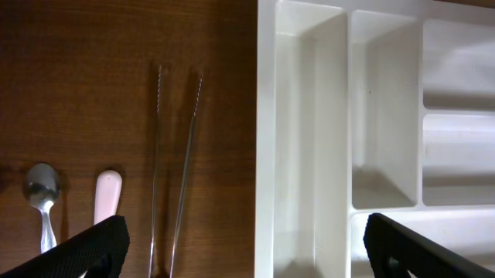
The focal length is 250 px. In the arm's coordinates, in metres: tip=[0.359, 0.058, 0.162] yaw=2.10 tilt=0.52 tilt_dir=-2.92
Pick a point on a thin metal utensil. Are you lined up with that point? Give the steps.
Thin metal utensil: at (193, 119)
Spot straight below the gripper: (218, 178)
Gap right in the image ≈ -0.026 m
Gap up in the image ≈ 0.062 m
Image right, in the arm's axes = (cos(yaw), sin(yaw)) = (cos(2.10), sin(2.10)) = (-0.505, 0.863)
Image up, in the arm's axes = (-sin(yaw), cos(yaw)) = (-0.863, -0.505)
Move = gap right × image right + gap up × image up = -0.026 × (-0.505, 0.863) + 0.062 × (-0.863, -0.505) = (-0.040, -0.054) m
Goal = tip + move = (0.359, 0.058) + (-0.040, -0.054) = (0.319, 0.004) m
Length of the move = √((-0.040)² + (-0.054)²) = 0.067 m
Lined up (within 0.02 m)? 0.067 ≥ 0.02, so no
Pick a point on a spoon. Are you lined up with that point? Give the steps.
Spoon: at (42, 186)
Spot straight below the gripper: (218, 178)
Gap right in the image ≈ -0.164 m
Gap up in the image ≈ -0.005 m
Image right, in the arm's axes = (cos(yaw), sin(yaw)) = (cos(2.10), sin(2.10)) = (-0.505, 0.863)
Image up, in the arm's axes = (-sin(yaw), cos(yaw)) = (-0.863, -0.505)
Move = gap right × image right + gap up × image up = -0.164 × (-0.505, 0.863) + (-0.005) × (-0.863, -0.505) = (0.087, -0.139) m
Goal = tip + move = (0.359, 0.058) + (0.087, -0.139) = (0.446, -0.081) m
Length of the move = √(0.087² + (-0.139)²) = 0.164 m
Lined up (within 0.02 m)? 0.164 ≥ 0.02, so no
